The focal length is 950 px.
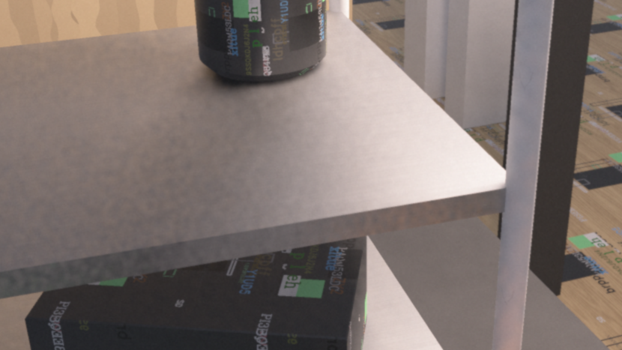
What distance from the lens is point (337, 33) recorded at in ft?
1.986

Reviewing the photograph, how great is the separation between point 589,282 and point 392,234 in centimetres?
152.9

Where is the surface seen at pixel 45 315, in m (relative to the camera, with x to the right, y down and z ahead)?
(-0.133, 0.070, 0.478)

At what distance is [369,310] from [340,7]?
20.5cm

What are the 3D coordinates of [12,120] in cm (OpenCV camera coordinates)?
(-15.6, -2.9, 49.7)

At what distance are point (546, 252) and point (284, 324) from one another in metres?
1.604

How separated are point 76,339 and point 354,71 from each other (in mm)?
212

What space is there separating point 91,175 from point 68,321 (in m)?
0.083

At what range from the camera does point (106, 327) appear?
18.60 inches

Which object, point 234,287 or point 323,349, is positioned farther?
point 234,287

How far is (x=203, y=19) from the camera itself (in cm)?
52.9

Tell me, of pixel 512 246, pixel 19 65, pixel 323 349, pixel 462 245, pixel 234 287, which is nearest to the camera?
pixel 512 246

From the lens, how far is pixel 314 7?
20.72 inches

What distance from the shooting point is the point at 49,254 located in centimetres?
37.9

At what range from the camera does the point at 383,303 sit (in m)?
0.591

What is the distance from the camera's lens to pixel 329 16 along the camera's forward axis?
63.5cm

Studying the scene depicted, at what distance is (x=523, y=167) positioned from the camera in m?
0.407

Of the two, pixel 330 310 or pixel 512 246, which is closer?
pixel 512 246

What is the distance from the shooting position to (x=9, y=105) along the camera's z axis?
1.690 feet

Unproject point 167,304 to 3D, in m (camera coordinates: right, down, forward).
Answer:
(-0.073, 0.066, 0.484)

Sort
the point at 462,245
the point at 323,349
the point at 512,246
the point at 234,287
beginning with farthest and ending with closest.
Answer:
the point at 462,245 → the point at 234,287 → the point at 323,349 → the point at 512,246

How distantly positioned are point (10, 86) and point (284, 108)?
0.161 meters

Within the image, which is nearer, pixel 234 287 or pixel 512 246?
pixel 512 246
